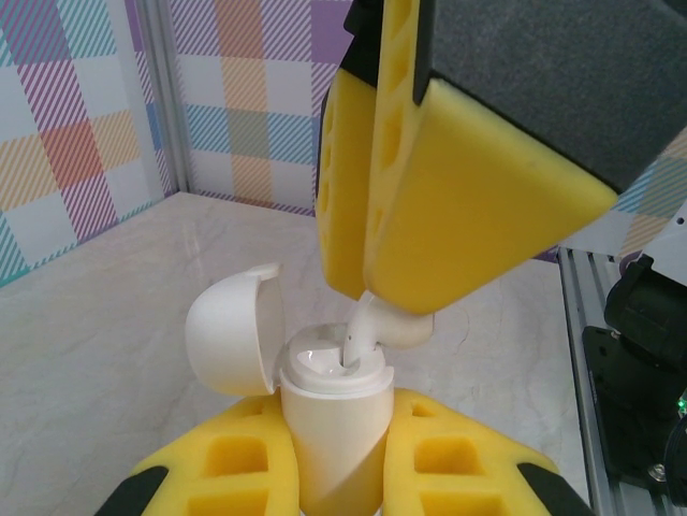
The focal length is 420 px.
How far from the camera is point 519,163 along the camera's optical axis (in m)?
0.056

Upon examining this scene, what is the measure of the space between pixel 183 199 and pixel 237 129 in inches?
6.77

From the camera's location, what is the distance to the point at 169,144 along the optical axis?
0.835 meters

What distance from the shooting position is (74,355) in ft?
1.488

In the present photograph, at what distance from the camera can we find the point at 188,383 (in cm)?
42.4

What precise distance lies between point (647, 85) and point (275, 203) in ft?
2.680

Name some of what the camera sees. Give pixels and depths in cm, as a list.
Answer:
- white charging case (333, 419): 6.6 cm
- white earbud (392, 323): 8.0 cm

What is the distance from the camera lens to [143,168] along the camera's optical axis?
0.802m

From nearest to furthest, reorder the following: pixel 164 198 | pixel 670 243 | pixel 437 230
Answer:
1. pixel 437 230
2. pixel 670 243
3. pixel 164 198

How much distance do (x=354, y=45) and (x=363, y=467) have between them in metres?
0.103

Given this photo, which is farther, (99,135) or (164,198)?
(164,198)

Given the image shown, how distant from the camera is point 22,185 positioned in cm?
59.2

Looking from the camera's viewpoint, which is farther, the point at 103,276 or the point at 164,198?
the point at 164,198

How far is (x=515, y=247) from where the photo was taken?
6.5 centimetres

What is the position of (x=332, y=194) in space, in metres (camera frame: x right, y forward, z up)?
(-0.001, 0.111, 0.017)

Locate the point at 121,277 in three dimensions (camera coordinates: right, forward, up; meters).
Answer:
(-0.300, 0.584, -0.026)

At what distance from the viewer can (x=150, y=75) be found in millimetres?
769

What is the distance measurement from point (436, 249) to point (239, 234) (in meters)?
0.657
